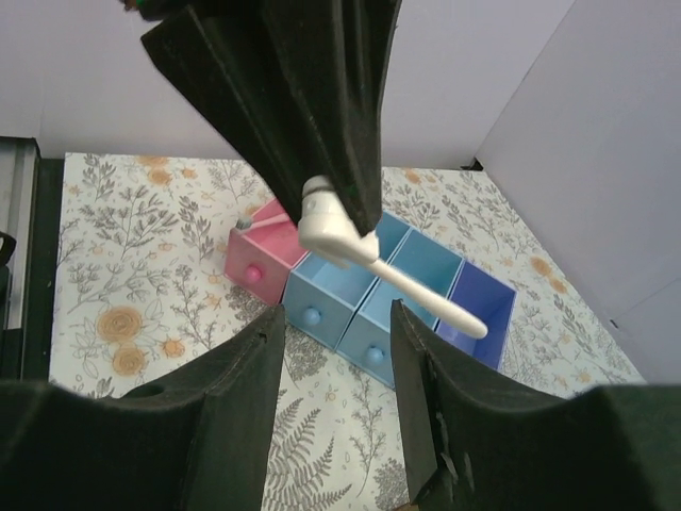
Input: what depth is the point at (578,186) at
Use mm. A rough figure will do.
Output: 670 mm.
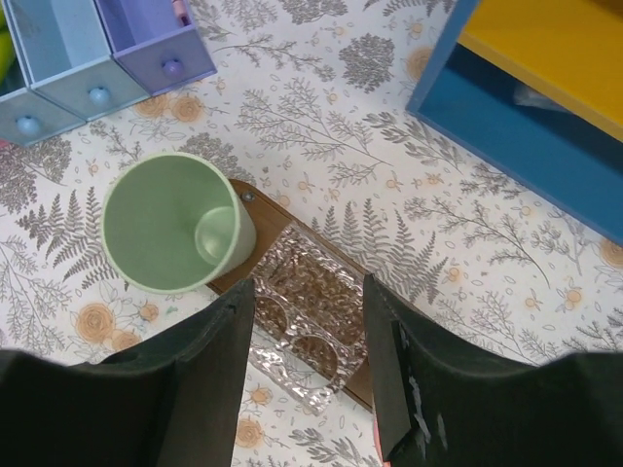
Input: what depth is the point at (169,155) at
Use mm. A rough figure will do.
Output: 233 mm.
